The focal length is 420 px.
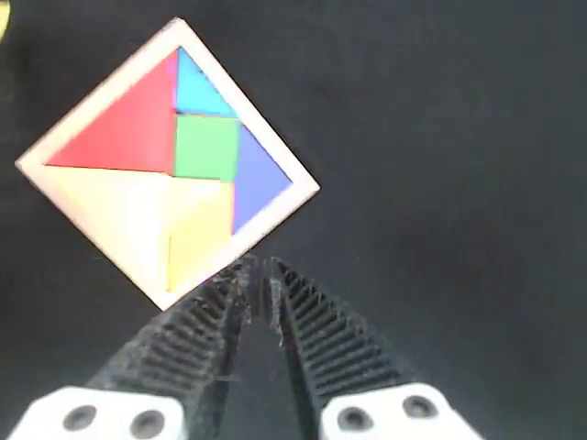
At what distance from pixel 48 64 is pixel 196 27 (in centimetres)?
8.5

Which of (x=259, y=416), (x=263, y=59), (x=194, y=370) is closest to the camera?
(x=194, y=370)

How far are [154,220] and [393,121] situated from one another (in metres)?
0.16

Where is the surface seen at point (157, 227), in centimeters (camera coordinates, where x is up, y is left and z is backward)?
(-0.9, 7.9, -25.1)

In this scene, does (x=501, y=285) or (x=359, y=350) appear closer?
(x=359, y=350)

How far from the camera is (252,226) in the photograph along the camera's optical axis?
0.842 ft

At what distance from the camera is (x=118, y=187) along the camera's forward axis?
245 millimetres

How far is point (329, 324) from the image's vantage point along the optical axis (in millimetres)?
101

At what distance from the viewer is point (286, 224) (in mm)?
260

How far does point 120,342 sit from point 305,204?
145mm

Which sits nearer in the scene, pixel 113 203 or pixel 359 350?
pixel 359 350

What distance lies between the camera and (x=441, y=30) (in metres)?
0.25

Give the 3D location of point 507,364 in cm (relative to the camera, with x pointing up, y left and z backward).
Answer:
(-10.5, -15.3, -29.2)

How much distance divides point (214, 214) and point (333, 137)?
3.42 inches

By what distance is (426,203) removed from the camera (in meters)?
0.27

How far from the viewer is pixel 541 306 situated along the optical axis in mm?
287

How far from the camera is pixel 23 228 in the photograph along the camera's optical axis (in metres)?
0.24

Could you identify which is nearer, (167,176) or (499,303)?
(167,176)

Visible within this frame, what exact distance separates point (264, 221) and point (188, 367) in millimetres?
173

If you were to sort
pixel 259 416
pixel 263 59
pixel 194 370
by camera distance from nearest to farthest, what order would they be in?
pixel 194 370 < pixel 263 59 < pixel 259 416

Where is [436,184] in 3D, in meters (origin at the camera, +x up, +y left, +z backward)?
(0.018, -0.094, -0.266)

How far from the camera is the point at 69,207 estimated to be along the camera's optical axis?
0.799 ft
